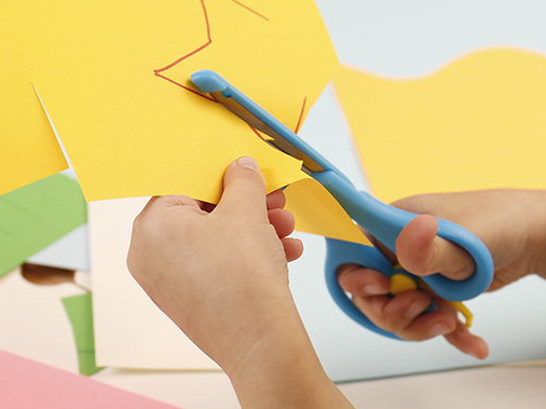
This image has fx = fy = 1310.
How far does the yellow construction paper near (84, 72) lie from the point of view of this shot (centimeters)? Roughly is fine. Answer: 47 cm
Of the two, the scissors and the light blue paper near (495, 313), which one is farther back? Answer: The light blue paper
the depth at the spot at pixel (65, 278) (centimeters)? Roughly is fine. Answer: 61 cm
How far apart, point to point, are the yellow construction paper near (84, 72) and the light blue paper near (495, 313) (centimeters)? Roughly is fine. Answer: 24 cm
